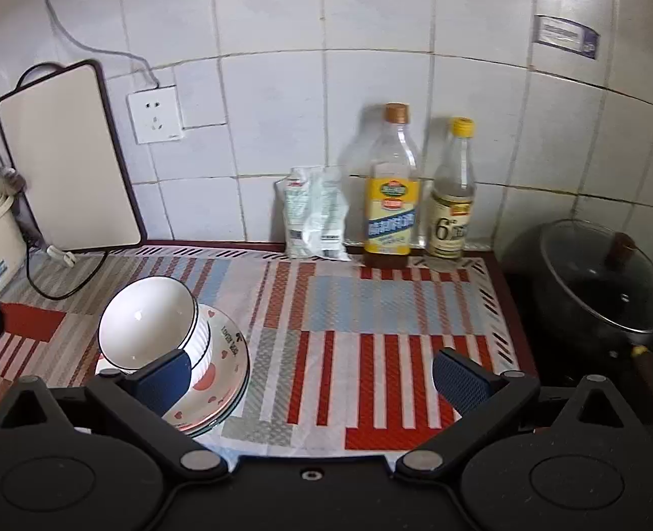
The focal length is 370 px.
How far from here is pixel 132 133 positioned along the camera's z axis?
0.533 meters

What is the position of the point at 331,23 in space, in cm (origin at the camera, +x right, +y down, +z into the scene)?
(1.0, -31.5, 41.8)

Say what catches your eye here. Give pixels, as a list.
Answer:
- clear bottle (453,210)

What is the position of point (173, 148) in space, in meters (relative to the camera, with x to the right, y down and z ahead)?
(-0.245, -0.190, 0.553)

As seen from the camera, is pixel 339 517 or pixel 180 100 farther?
pixel 180 100

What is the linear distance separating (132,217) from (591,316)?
0.734 m

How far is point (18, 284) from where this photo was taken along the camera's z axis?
573 mm

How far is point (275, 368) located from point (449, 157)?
1.205 ft

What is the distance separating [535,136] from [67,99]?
0.745 metres

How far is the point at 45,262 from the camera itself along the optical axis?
0.624 meters

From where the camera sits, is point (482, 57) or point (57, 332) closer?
point (482, 57)

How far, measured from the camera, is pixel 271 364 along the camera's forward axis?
45.8cm

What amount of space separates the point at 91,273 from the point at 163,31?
0.442 metres

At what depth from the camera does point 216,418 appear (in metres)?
0.349

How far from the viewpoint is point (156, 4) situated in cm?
39.3

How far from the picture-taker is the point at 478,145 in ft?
1.688

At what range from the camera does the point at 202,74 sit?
0.471m
